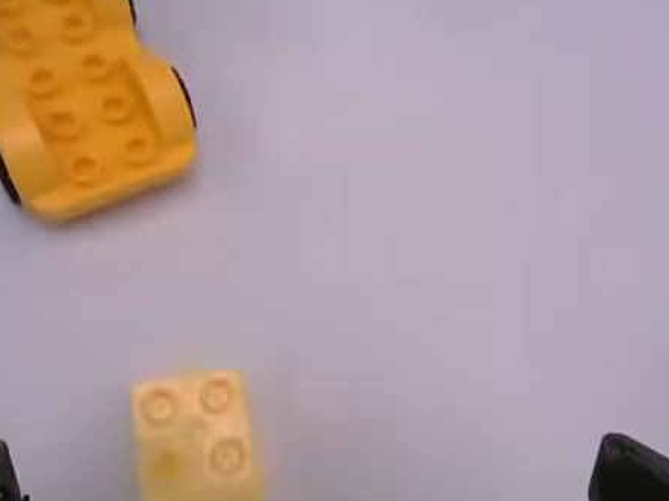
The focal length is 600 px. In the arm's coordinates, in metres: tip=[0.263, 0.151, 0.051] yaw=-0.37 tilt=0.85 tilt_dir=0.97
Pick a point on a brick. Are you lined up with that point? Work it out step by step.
Brick: pixel (196, 459)
Spot straight below the gripper: (241, 476)
Offset right in the image ≈ -0.012 m
Offset up in the image ≈ 0.004 m
Image right, in the arm's axes = (cos(yaw), sin(yaw)) = (cos(-0.37), sin(-0.37)) = (0.932, -0.362)
Image up, in the arm's axes = (-sin(yaw), cos(yaw)) = (0.362, 0.932)
Move = offset right * image right + offset up * image up = -0.012 * (0.932, -0.362) + 0.004 * (0.362, 0.932) = (-0.010, 0.008) m
Target = tip + move = (0.263, 0.151) + (-0.010, 0.008) = (0.253, 0.159) m
Distance to move = sqrt((-0.010)^2 + 0.008^2) = 0.013 m
Lined up (within 0.02 m)? 0.013 < 0.02, so yes
